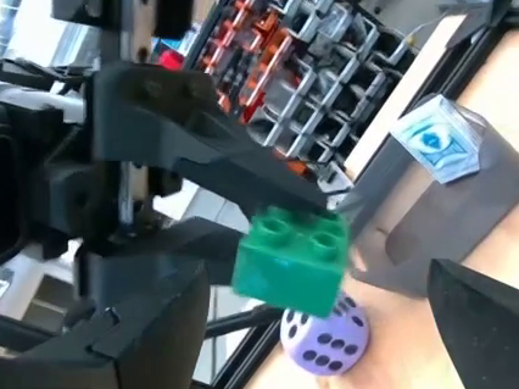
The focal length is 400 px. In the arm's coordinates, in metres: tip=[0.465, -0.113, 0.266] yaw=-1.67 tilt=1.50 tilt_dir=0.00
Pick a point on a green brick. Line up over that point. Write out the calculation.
Green brick: pixel (293, 253)
Spot straight below the gripper: (333, 282)
Error right in the image ≈ -0.004 m
Error up in the image ≈ 0.011 m
Image right, in the arm's axes = (cos(yaw), sin(yaw)) = (cos(-1.67), sin(-1.67)) = (-0.099, -0.995)
Image up, in the arm's axes = (-sin(yaw), cos(yaw)) = (0.995, -0.099)
Move = error right × image right + error up × image up = -0.004 × (-0.099, -0.995) + 0.011 × (0.995, -0.099) = (0.011, 0.003) m
New position = tip + move = (0.465, -0.113) + (0.011, 0.003) = (0.476, -0.110) m
Distance to move = √(0.011² + 0.003²) = 0.011 m
Lined up already (within 0.02 m)? 0.011 < 0.02, so yes
